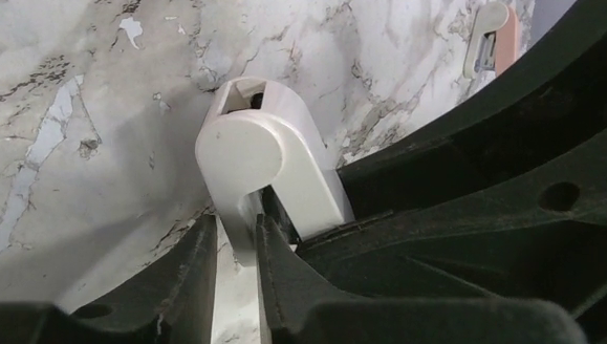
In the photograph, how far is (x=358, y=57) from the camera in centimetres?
25.3

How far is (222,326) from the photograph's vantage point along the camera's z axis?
208 millimetres

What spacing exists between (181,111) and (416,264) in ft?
0.30

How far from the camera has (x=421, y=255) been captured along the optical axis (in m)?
0.14

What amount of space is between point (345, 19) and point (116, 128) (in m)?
0.14

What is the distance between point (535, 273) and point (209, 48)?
0.423ft

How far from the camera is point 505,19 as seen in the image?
0.41 m

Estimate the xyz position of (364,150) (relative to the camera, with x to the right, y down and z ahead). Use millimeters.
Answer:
(37, -14, 289)

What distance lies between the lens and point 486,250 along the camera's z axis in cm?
14.1

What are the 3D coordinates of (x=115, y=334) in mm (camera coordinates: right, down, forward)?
(-18, 16, 42)

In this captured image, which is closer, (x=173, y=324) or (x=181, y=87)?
(x=173, y=324)

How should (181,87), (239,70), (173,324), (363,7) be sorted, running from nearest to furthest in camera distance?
1. (173,324)
2. (181,87)
3. (239,70)
4. (363,7)

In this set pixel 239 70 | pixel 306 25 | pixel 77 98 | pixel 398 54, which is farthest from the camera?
pixel 398 54

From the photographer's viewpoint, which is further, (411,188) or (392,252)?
(411,188)

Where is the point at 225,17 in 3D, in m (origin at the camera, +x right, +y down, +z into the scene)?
(-0.028, -0.056, 0.162)

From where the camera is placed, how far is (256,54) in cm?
18.1

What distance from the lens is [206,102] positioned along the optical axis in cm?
16.5

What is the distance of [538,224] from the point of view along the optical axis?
0.14m

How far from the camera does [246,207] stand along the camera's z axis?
142mm

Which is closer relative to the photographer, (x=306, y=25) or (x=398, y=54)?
(x=306, y=25)

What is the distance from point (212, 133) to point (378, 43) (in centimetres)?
17.4

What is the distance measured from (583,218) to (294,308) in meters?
0.08
